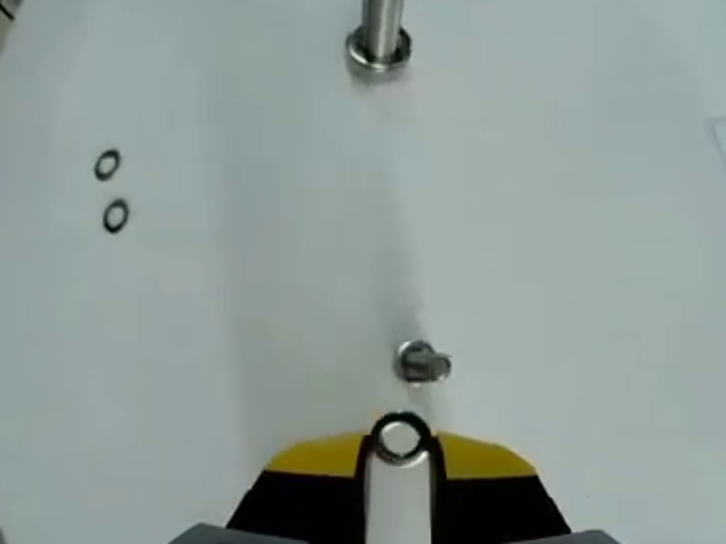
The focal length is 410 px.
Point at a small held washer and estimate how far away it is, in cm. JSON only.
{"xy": [400, 442], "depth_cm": 12.3}
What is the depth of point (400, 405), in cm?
17.8
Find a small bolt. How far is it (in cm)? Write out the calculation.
Location: (422, 360)
Edge pixels: (395, 362), (449, 362)
Apparent size = 449 - 395 = 54 px
Physical size ≈ 2.5 cm
Depth = focal length × physical size / apparent size = 410 × 2.5 / 54 = 19.0 cm
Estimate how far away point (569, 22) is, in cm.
24.3
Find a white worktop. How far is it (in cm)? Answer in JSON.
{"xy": [581, 133], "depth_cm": 21.8}
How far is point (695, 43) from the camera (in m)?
0.258
